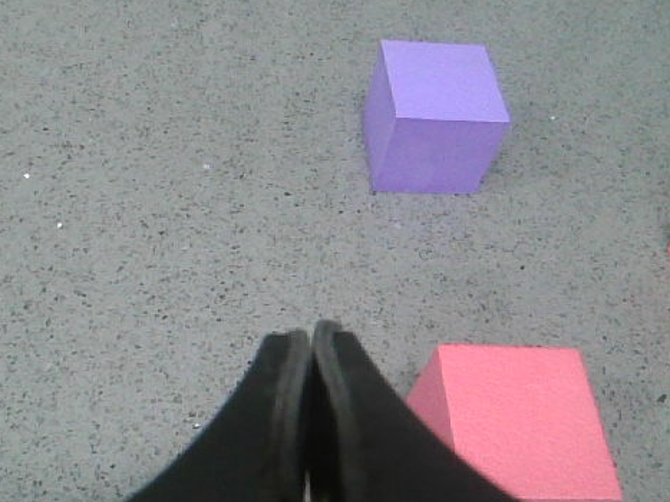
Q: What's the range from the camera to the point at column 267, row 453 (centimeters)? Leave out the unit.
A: 8.0
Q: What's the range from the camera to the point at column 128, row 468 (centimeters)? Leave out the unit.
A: 29.4
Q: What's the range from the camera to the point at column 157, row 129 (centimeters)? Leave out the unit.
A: 40.3
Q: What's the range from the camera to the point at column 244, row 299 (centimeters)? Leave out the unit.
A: 34.8
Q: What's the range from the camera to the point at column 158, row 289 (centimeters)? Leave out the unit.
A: 34.4
